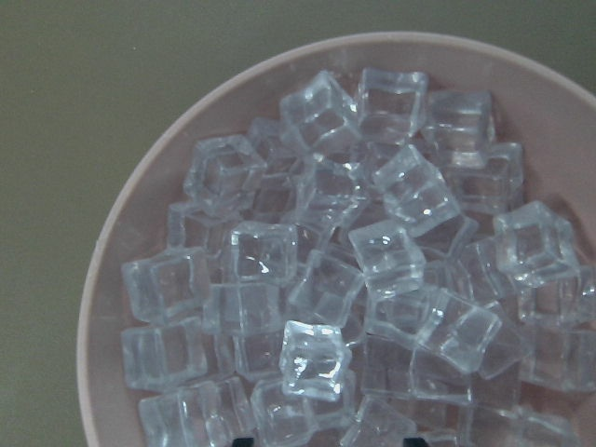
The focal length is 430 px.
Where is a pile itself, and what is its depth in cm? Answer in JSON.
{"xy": [358, 264], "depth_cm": 17.1}
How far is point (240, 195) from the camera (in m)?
0.168
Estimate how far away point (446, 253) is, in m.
0.174
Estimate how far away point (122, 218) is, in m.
0.145
